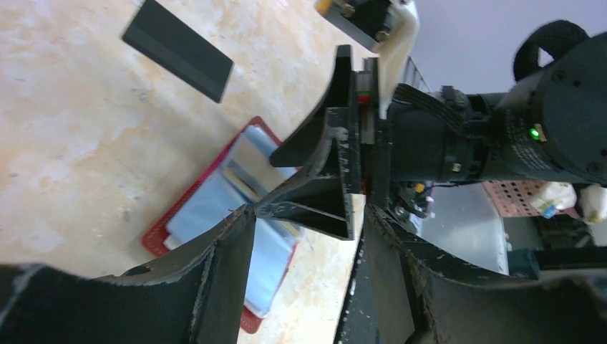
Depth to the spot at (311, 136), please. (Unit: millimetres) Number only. 258
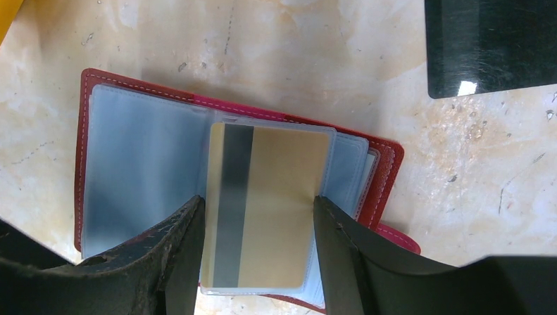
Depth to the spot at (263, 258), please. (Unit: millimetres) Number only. 155
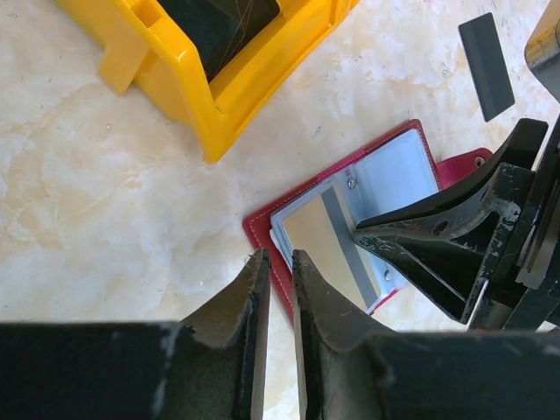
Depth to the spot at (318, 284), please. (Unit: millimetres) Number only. 106
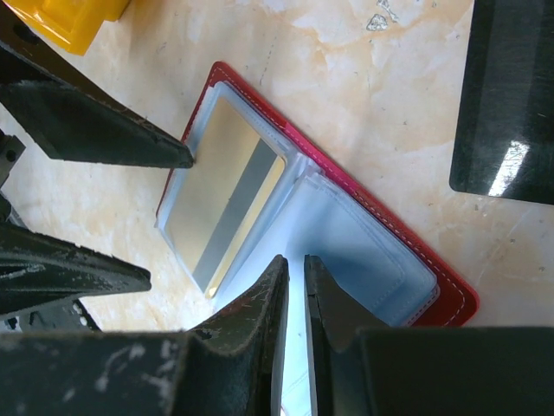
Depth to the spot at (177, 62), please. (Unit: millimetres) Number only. 214
